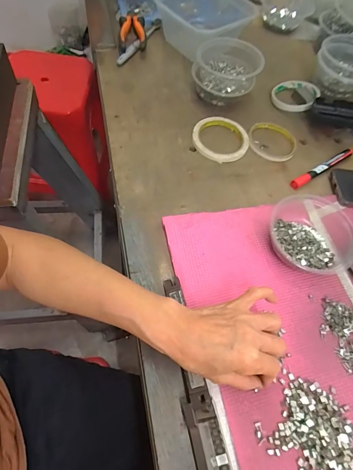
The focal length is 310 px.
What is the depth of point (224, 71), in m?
0.528
